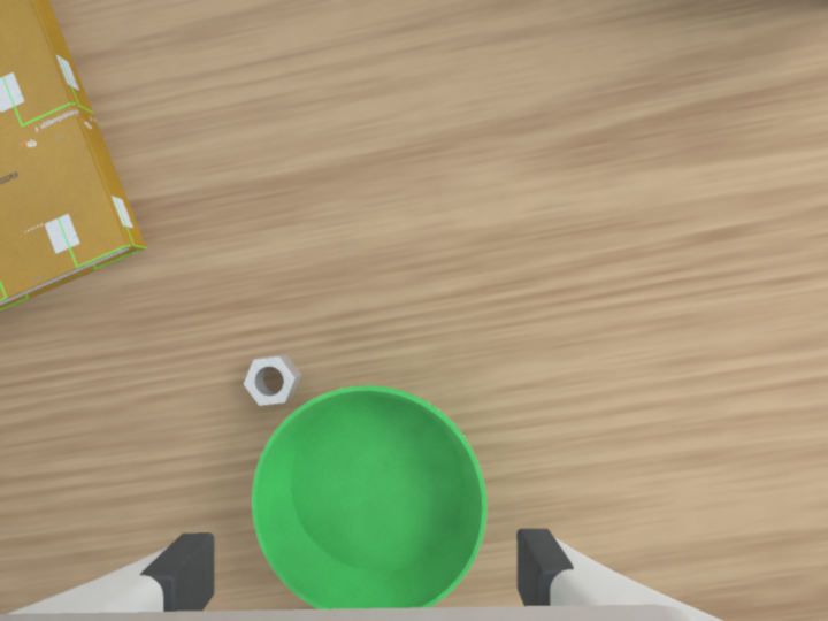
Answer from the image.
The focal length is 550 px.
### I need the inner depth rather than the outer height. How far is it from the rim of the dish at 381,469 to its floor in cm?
Around 2.0 cm.

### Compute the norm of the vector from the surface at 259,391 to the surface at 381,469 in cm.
Around 5.1 cm.

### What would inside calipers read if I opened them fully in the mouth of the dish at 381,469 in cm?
Around 7.2 cm.

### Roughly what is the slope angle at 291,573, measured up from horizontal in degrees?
Around 82 deg.

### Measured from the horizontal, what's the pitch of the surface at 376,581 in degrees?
Around 69 deg.

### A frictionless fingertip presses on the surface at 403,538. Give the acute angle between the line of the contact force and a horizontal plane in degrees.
Around 90 deg.

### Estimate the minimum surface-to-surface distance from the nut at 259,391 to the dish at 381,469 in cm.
Around 0.8 cm.

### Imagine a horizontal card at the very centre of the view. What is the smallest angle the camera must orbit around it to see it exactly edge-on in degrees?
Around 86 deg.

